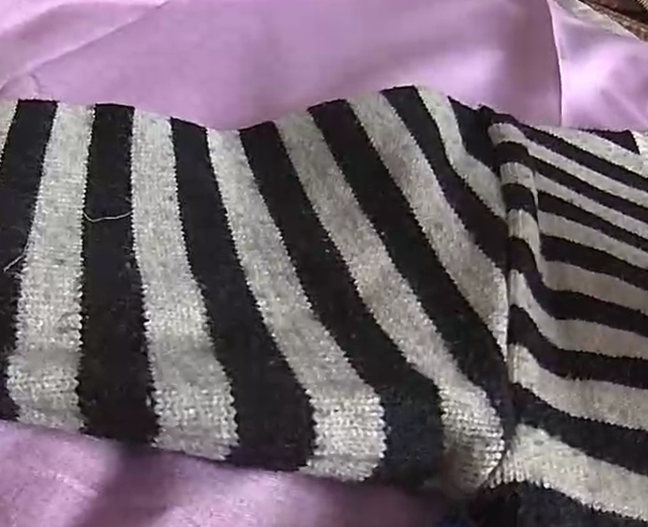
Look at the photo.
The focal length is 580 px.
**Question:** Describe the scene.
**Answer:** A black and grey striped knit garment lies across a shiny light purple cloth. Its stripes change direction at a seam or fold on the right. A couple of loose pale threads show on the left part of the knit.

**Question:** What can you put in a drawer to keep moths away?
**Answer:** Cedar blocks or lavender sachets

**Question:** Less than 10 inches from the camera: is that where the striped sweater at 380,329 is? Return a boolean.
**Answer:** true

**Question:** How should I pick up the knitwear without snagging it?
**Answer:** Grasp a broad fold of the fabric gently and lift slowly, avoiding the loose threads.

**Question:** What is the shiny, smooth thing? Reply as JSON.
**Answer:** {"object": "purple satin-like fabric"}

